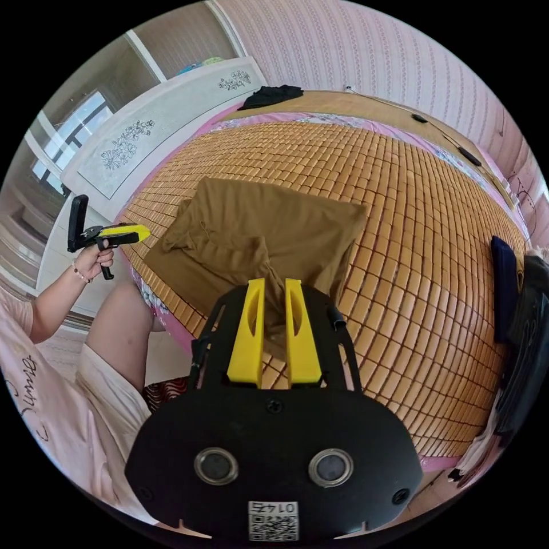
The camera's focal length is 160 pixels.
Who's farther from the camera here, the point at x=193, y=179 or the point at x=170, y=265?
Between the point at x=193, y=179 and the point at x=170, y=265, the greater distance from the camera belongs to the point at x=193, y=179.
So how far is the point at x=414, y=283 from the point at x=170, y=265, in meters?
The real-world distance between the point at x=414, y=283 and the point at x=170, y=265 is approximately 0.545 m.
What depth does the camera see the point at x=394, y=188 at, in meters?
The depth of the point at x=394, y=188 is 0.295 m.
